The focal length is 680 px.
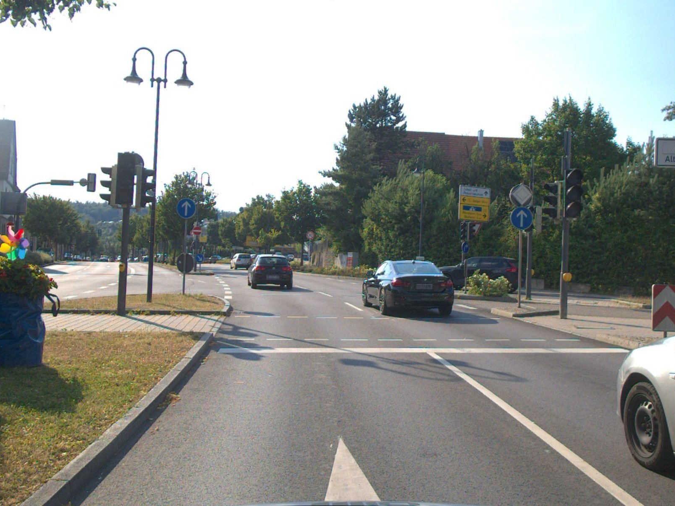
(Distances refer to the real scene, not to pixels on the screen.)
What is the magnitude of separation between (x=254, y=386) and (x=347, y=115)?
196 ft

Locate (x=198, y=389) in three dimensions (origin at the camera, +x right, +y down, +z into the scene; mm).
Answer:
(-1563, 1468, 7652)

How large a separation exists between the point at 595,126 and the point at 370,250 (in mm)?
20964

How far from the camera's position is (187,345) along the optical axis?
1020 centimetres

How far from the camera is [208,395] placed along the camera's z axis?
7280 mm

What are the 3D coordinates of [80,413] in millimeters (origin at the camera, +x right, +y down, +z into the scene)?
(-2205, 1315, 5828)

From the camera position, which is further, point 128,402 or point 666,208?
point 666,208

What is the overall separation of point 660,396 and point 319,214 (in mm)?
50978

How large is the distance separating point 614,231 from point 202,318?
24.9 meters

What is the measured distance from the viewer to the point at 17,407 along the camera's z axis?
5941mm

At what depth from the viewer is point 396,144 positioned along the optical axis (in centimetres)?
6268

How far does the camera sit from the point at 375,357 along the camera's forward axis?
33.6ft

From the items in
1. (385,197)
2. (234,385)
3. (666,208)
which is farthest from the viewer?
(385,197)

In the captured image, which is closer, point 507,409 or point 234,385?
point 507,409

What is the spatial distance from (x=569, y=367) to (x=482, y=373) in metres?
1.48

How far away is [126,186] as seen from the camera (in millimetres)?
15403

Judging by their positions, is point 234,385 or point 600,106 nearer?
point 234,385

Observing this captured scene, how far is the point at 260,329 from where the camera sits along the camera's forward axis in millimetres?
13510

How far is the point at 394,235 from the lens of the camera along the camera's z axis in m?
45.2

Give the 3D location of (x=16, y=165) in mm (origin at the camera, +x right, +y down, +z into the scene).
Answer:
(-29905, -7731, 63032)

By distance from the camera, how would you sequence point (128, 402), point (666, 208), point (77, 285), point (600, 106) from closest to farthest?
1. point (128, 402)
2. point (77, 285)
3. point (666, 208)
4. point (600, 106)

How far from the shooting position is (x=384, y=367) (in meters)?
9.22

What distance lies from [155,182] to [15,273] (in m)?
11.0
